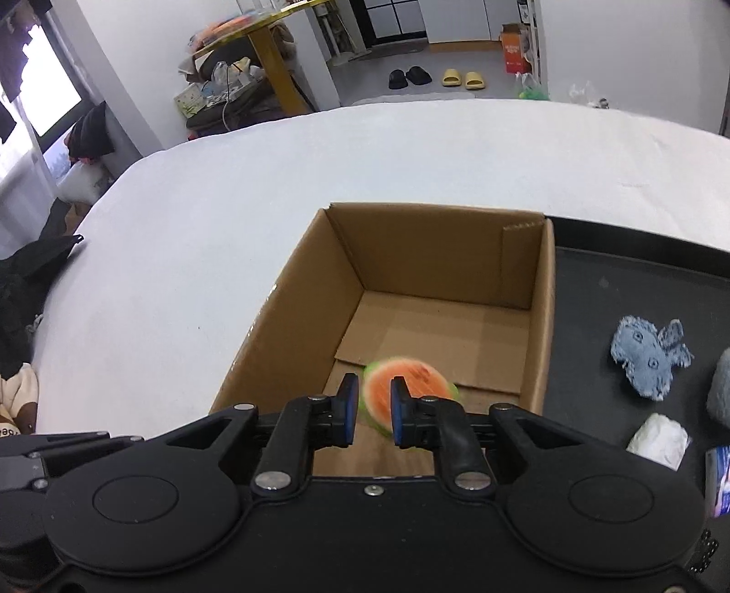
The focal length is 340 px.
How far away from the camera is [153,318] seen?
1.281 ft

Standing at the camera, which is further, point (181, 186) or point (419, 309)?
point (181, 186)

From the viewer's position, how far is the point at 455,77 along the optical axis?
5.096 feet

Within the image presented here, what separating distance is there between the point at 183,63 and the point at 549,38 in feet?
4.33

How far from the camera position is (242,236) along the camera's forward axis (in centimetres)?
43.0

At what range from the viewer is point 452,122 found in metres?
0.47

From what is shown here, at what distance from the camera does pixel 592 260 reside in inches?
9.97

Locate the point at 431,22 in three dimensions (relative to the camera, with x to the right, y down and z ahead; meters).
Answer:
(0.436, -2.097, 1.888)

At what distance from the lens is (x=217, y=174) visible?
596mm

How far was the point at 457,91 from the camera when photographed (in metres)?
1.52

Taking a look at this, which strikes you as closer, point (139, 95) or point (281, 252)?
point (281, 252)

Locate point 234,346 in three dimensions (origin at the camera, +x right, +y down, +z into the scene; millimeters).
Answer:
(-140, 46, 320)

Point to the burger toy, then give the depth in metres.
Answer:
(427,381), 0.204 metres

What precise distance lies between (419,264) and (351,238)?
0.05 metres

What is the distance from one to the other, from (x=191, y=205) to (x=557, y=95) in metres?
1.42

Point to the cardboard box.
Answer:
[438, 256]

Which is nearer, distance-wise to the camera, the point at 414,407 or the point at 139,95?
the point at 414,407

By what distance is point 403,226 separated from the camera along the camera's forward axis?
8.68 inches

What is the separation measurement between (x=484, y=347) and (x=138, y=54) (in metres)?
1.74
